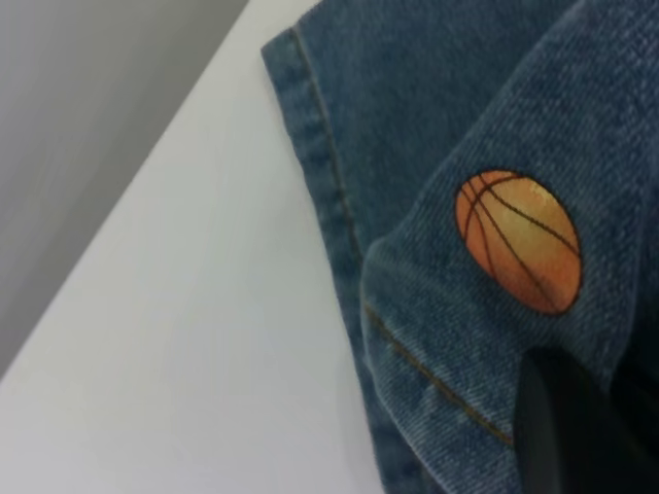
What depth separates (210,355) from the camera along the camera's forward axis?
263 mm

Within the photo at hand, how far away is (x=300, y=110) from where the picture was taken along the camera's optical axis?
25.3 centimetres

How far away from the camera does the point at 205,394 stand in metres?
0.26

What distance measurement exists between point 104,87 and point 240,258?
0.396 feet

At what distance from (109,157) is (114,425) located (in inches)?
5.06

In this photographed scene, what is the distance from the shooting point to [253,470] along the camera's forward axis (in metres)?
0.25

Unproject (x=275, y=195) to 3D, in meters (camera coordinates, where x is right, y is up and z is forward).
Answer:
(-0.024, 0.024, 0.256)

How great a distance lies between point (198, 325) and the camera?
266 millimetres

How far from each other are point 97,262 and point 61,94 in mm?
89

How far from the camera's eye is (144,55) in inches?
11.94

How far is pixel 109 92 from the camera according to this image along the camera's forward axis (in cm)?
30.9

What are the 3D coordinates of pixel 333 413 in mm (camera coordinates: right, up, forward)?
(-1, -60, 238)

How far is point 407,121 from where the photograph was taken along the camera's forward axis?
0.753ft

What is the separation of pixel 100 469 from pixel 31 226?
12.9 cm

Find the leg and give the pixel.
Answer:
[453, 351]
